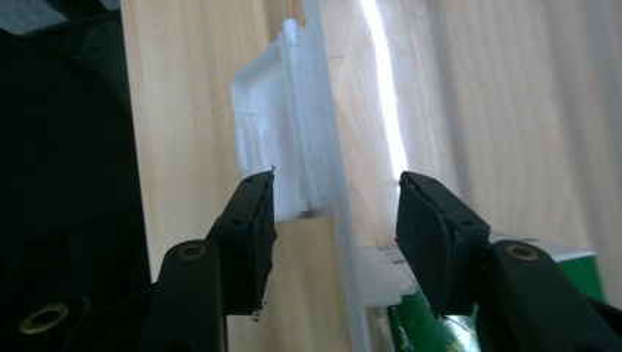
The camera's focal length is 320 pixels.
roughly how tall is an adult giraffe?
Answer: about 4.5 to 5.5 metres
In this image, is the spot seen at [275, 138] over 32 cm away from the camera? True or false?
Answer: false
How much distance separates the camera from the spot at [572, 207]?
Answer: Approximately 18.7 cm.
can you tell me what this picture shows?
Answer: a black two-fingered gripper is reaching over a light wood surface, around the edge of a whitish plastic piece with a small flap, with something shiny and green near the bottom right.
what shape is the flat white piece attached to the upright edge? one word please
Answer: rectangular
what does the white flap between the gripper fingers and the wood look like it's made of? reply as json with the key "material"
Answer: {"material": "plastic"}
